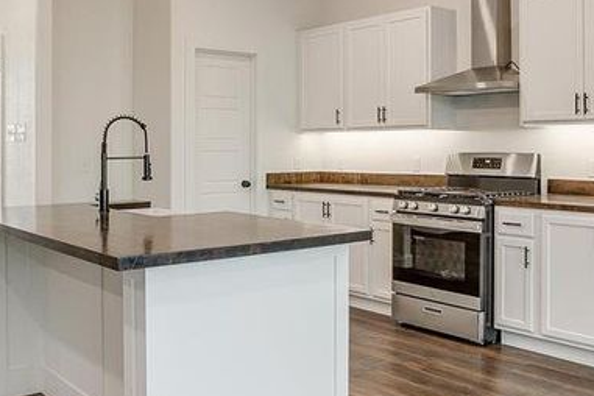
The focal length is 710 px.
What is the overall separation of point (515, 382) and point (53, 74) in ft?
13.9

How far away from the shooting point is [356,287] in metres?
5.52

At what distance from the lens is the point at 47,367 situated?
11.7 ft

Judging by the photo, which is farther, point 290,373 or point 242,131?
point 242,131

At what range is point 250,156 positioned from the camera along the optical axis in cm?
617

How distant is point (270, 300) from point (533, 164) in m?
3.01

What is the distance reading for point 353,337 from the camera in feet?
15.4

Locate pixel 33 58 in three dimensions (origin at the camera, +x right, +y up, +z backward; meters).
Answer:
(-1.91, 1.02, -5.10)

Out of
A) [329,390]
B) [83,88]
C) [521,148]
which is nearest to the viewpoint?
[329,390]

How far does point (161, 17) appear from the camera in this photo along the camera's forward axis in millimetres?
5752

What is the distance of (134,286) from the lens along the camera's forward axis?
220 cm

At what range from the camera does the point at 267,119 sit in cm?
619

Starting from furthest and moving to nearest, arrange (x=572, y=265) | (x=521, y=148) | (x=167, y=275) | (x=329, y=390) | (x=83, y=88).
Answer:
(x=83, y=88), (x=521, y=148), (x=572, y=265), (x=329, y=390), (x=167, y=275)

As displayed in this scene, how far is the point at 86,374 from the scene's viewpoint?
125 inches

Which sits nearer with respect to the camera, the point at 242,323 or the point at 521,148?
the point at 242,323

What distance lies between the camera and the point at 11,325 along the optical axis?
11.8 feet

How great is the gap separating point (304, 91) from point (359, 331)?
7.87 feet

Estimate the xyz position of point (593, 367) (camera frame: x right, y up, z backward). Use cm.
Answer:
(167, -95, -404)

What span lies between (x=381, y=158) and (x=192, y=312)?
156 inches

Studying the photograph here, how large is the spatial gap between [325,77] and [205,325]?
410cm

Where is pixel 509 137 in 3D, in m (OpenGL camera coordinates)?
(1.53, 0.44, -5.11)

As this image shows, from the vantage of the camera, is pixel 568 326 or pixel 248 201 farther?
pixel 248 201

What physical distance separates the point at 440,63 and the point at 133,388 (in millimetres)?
3836
